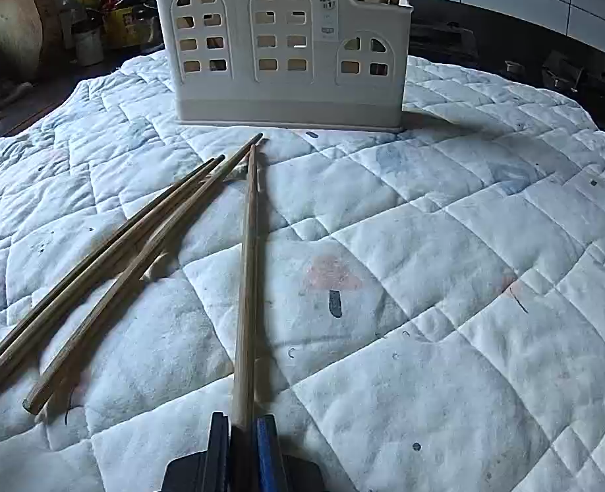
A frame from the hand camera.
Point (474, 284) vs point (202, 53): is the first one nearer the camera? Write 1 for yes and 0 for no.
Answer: 1
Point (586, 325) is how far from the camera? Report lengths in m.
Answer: 0.165 m
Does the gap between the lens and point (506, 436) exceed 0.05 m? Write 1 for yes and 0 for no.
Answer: 1
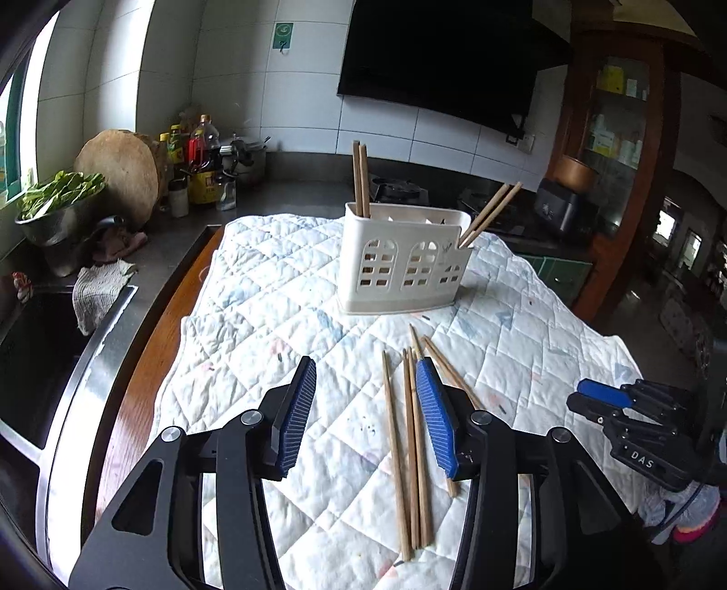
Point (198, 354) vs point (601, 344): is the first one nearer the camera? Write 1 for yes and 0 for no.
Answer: 1
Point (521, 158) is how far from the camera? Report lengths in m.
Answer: 1.198 m
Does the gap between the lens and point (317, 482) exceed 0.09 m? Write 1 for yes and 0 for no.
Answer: 1
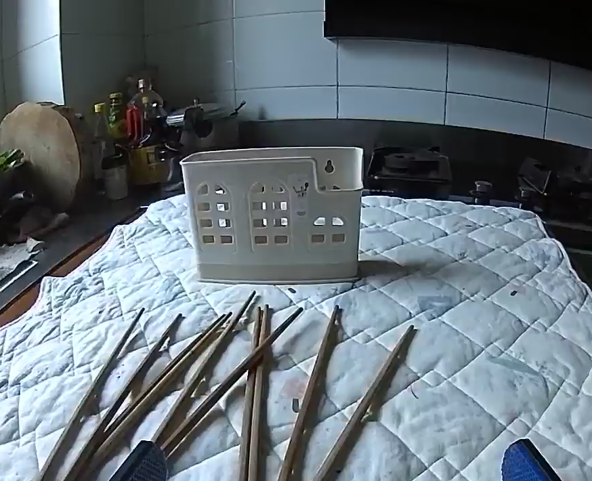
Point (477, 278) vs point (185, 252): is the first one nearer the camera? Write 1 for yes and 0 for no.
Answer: 1
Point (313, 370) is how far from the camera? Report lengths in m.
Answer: 0.319 m
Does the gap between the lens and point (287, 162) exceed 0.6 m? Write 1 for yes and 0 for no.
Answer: 0
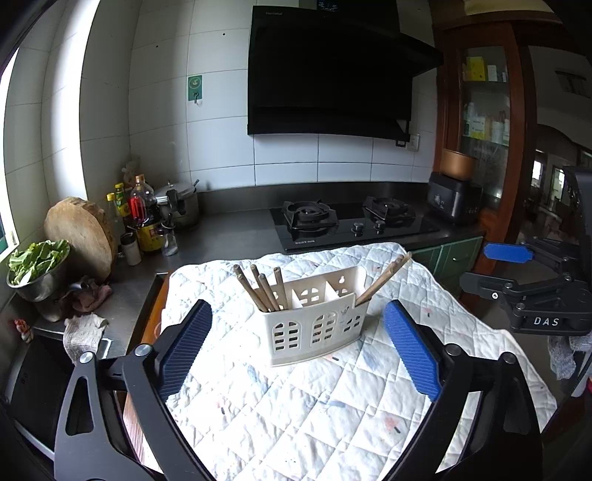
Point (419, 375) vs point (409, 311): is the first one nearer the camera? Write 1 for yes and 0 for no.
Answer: 1
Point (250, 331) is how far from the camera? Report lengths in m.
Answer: 0.429 m
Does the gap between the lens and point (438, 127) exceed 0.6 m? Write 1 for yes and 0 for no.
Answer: 1
